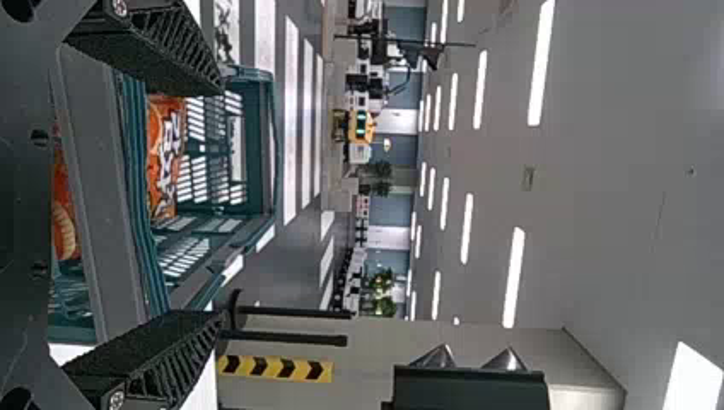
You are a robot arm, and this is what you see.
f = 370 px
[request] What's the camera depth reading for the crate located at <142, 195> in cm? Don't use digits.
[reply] twenty-three centimetres
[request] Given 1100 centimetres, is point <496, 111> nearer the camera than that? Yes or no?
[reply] yes
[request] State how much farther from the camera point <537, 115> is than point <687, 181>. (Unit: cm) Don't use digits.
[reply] one hundred ninety-two centimetres
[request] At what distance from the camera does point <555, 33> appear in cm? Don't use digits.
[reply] three hundred sixty centimetres
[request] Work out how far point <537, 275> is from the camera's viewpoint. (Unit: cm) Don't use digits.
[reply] three hundred sixty-nine centimetres
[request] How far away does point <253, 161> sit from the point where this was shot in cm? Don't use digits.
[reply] fifty centimetres
